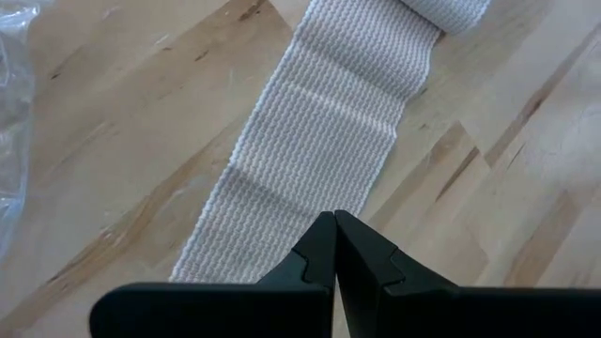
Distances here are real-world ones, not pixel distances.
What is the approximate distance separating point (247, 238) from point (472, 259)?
148 millimetres

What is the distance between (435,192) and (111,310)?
0.182 metres

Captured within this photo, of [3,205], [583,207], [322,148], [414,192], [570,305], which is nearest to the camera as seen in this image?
[570,305]

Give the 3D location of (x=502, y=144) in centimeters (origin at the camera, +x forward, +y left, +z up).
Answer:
(20.6, -13.7, 1.9)

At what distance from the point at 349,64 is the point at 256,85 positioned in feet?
0.177

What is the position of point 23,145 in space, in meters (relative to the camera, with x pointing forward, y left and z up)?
(0.115, 0.107, 0.010)

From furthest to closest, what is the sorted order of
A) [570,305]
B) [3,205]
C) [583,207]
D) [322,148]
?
1. [583,207]
2. [322,148]
3. [3,205]
4. [570,305]

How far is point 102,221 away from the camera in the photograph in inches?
4.88

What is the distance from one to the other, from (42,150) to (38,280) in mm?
50

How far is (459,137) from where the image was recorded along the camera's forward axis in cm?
19.3

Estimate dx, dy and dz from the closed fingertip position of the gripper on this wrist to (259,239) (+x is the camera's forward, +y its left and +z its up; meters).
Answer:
(0.037, 0.031, -0.014)

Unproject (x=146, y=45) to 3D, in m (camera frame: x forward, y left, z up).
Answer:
(0.130, 0.068, 0.055)

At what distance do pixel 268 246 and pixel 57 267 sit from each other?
3.34 inches

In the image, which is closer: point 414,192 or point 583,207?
point 414,192

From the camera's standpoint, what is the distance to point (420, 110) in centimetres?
18.2

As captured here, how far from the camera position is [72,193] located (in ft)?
0.395

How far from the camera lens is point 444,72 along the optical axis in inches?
7.43

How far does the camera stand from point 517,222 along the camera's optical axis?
0.211m

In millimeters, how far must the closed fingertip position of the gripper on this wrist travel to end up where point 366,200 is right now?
64

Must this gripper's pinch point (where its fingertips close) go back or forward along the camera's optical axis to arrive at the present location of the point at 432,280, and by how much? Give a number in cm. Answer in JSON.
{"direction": "back", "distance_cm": 5.0}

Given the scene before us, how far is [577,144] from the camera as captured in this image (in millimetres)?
235

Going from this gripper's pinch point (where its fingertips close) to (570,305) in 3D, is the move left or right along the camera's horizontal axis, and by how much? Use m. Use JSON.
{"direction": "right", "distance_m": 0.020}

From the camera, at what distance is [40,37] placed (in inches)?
4.62

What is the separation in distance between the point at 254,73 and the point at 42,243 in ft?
0.368

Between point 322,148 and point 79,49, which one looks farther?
point 322,148

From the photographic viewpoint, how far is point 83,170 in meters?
0.122
